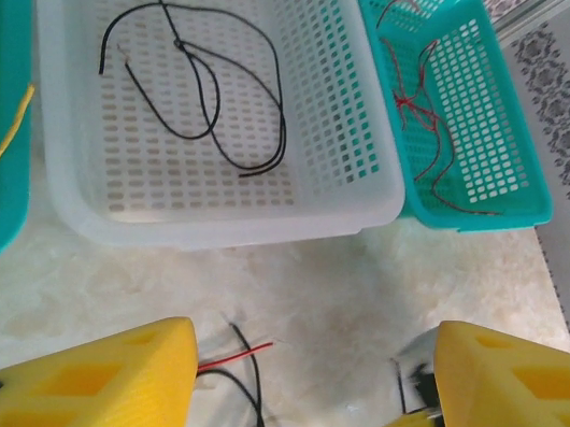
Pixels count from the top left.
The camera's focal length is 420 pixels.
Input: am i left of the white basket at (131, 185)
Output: no
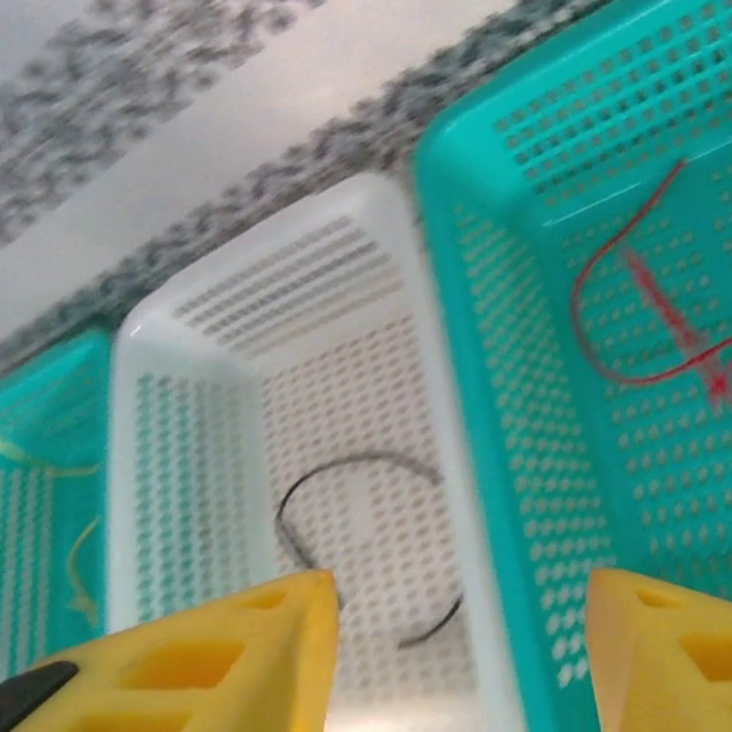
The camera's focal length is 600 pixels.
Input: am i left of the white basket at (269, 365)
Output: no
